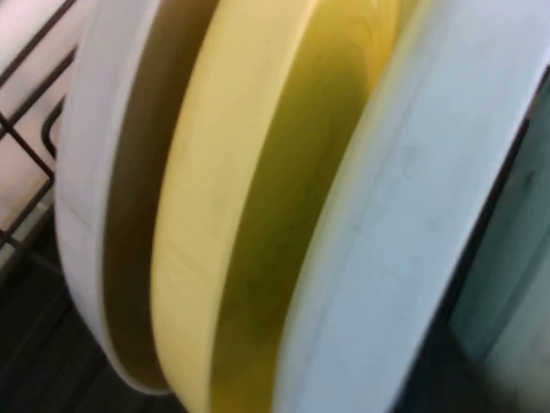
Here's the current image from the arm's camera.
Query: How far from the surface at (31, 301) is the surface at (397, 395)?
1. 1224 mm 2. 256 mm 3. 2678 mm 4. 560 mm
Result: 2. 256 mm
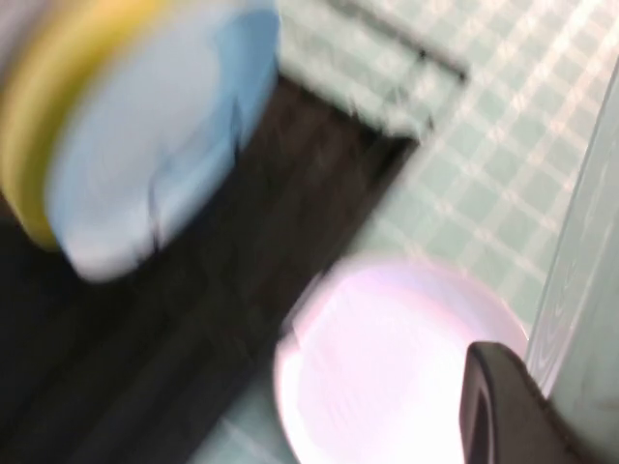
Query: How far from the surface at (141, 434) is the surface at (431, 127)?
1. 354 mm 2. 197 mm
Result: 1. 354 mm
